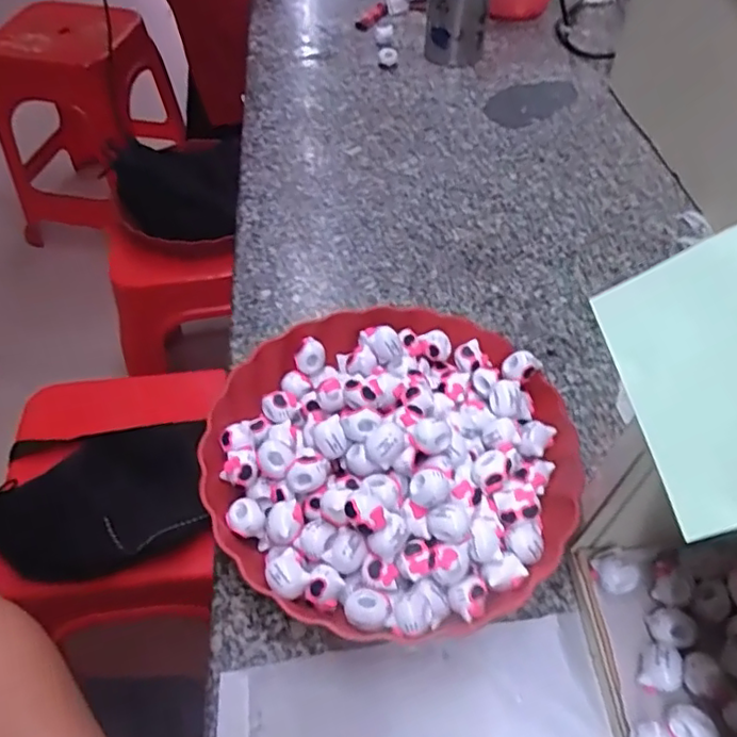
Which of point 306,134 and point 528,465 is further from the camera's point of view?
point 306,134

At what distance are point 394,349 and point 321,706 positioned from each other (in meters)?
0.239

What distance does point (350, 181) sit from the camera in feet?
2.306

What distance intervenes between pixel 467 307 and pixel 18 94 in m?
1.626

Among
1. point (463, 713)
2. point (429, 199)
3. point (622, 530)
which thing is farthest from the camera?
point (429, 199)

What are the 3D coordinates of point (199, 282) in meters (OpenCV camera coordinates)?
(-0.269, -0.137, 0.998)

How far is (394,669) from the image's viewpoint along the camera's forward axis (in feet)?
1.206

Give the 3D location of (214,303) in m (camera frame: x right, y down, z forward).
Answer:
(-0.252, -0.107, 1.024)

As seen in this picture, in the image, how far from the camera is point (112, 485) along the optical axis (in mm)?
727

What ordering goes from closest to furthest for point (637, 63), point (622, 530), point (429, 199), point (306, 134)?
1. point (622, 530)
2. point (429, 199)
3. point (306, 134)
4. point (637, 63)

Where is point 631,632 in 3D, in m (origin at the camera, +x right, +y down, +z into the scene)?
(0.156, 0.157, 0.371)

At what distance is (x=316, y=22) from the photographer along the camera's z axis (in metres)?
1.062

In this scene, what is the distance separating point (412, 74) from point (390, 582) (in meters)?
0.765

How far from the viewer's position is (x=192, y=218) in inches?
45.27

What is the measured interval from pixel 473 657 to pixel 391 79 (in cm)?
78.4

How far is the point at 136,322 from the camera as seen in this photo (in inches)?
40.05

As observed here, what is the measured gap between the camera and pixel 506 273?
61.0cm

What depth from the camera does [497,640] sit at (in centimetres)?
37.2

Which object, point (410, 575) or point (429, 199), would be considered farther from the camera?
point (429, 199)

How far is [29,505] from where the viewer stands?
707mm

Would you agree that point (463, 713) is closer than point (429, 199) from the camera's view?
Yes

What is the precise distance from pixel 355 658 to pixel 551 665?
0.115 m

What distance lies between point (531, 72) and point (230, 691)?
89.1 centimetres
